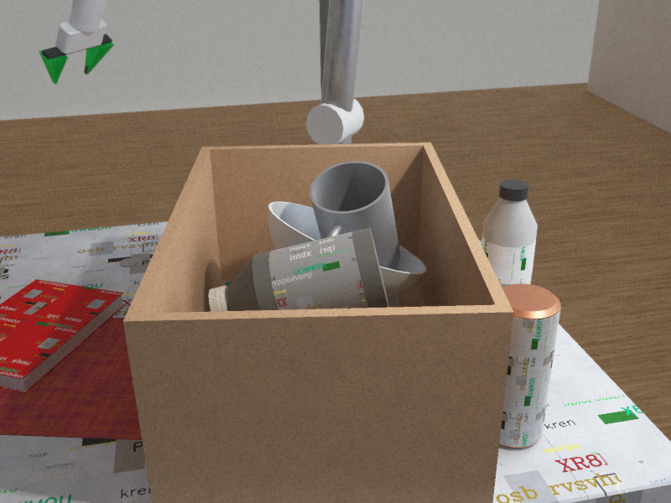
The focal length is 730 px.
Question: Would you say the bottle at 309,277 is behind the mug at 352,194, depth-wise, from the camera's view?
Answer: No.

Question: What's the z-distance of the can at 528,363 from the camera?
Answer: 22.6 inches.

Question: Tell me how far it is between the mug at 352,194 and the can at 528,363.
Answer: 10.5 inches.

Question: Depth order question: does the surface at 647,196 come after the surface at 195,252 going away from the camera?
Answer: Yes.

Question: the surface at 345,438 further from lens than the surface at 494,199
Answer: No.

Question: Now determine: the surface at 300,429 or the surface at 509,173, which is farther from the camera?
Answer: The surface at 509,173.

